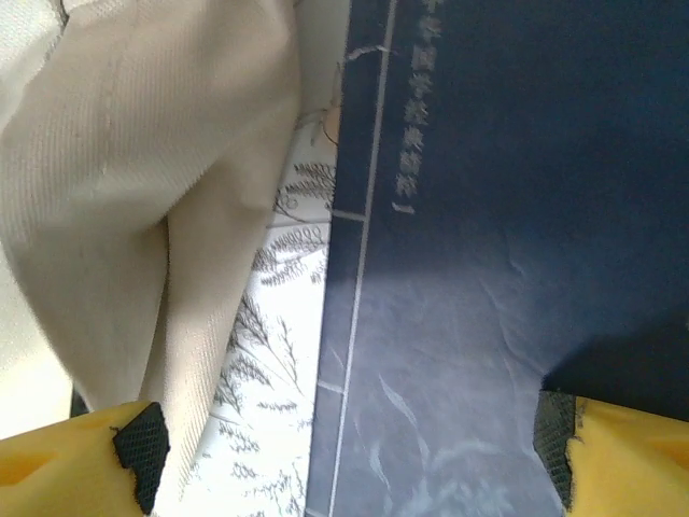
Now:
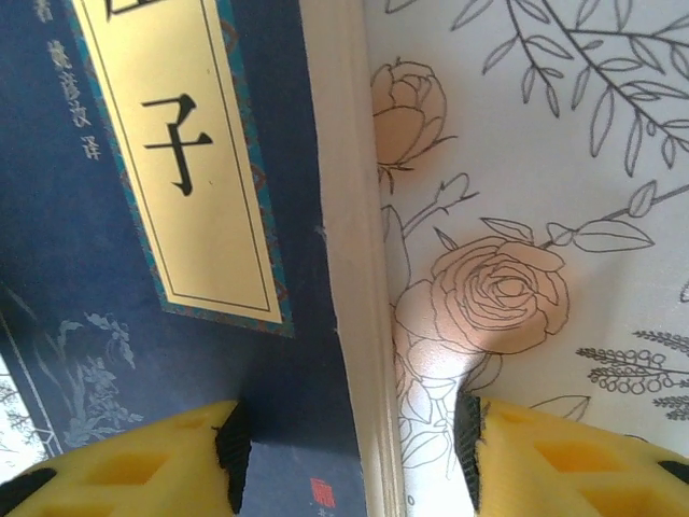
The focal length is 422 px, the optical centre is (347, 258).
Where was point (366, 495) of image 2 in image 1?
out of view
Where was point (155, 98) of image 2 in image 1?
out of view
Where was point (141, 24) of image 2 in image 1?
out of view
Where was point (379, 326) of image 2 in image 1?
out of view
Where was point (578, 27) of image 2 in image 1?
out of view
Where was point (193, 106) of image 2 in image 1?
out of view
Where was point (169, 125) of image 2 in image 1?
out of view
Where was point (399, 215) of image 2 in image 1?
out of view
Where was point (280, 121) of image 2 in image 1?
out of view
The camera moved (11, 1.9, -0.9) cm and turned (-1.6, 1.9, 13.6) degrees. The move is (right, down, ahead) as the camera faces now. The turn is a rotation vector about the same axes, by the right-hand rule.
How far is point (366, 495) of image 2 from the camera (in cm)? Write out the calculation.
In image 1: out of view, so can't triangulate
Estimated depth ~ 10.6 cm
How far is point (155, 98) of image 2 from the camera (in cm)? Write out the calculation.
In image 1: out of view, so can't triangulate
Estimated depth ~ 8.2 cm
